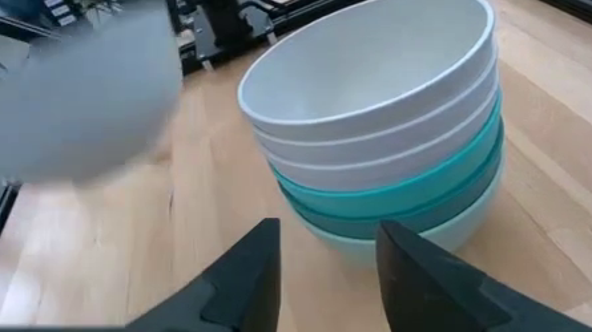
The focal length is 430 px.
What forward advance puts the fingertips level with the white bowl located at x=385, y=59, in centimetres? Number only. 21.2
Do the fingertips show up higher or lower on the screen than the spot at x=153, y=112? lower
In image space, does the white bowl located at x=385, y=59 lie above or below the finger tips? above
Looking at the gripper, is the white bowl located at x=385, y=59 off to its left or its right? right
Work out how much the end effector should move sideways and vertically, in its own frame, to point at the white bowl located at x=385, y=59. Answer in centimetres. right 5.2; up 2.3
